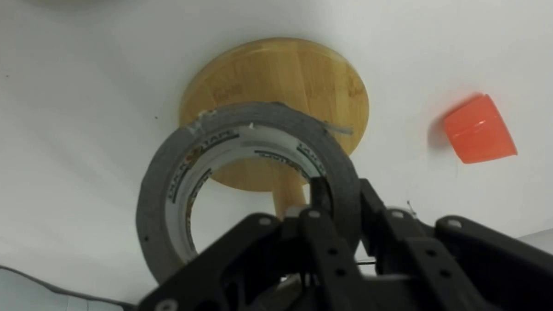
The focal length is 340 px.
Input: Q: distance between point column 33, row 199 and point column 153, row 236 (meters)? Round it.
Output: about 0.26 m
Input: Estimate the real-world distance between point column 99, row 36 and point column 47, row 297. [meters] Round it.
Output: about 0.37 m
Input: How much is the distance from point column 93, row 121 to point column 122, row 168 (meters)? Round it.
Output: about 0.06 m
